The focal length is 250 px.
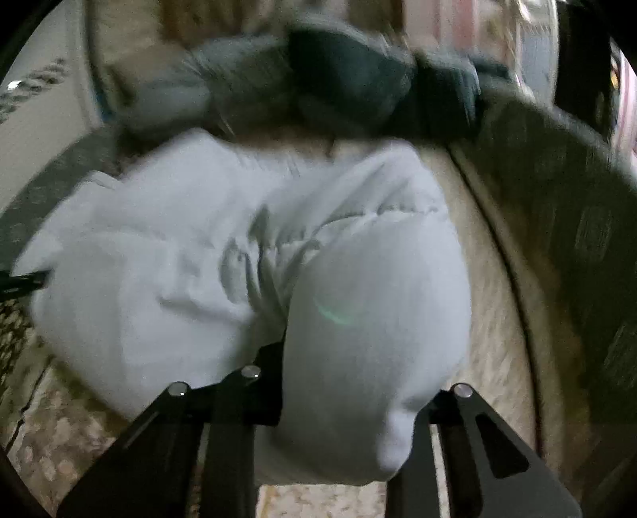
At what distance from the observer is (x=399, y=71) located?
457mm

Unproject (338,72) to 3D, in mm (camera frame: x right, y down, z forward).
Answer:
(48, -476, 473)

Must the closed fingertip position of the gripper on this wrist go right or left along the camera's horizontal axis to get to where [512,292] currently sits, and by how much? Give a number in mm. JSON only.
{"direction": "right", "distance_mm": 258}

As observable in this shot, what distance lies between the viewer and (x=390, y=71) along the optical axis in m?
0.458

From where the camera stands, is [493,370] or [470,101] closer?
[493,370]

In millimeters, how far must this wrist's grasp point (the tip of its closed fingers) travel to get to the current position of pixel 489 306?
241

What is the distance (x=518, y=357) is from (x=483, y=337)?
0.056 m

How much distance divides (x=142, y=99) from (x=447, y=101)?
116.2 cm

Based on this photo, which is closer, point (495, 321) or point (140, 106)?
point (495, 321)

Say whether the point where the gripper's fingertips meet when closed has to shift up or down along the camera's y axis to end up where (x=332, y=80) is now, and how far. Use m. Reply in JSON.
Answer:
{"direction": "up", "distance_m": 0.504}

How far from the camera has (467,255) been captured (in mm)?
301

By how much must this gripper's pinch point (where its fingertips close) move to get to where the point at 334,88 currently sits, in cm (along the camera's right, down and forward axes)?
(3.7, -48.3, 37.7)

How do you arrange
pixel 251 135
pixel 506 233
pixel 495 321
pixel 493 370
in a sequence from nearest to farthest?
1. pixel 493 370
2. pixel 495 321
3. pixel 506 233
4. pixel 251 135

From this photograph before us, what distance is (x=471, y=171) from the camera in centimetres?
44.6

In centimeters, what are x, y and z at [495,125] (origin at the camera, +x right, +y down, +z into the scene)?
(46.6, -36.6, 44.5)

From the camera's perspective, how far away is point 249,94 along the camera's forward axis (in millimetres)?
635

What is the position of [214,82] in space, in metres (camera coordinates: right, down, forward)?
(-0.374, -0.649, 0.640)

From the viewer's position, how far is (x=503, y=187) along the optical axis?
1.272ft

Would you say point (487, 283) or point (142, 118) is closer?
point (487, 283)

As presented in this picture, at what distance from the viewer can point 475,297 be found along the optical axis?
259 millimetres

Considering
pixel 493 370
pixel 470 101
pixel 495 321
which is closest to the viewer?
pixel 493 370

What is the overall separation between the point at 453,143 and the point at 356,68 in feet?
1.080

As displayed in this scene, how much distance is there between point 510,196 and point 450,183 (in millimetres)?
133

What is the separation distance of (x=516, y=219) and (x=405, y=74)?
1.461 feet

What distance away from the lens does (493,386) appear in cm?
18.5

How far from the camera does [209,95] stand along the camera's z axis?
66.2cm

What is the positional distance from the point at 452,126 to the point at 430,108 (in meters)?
0.077
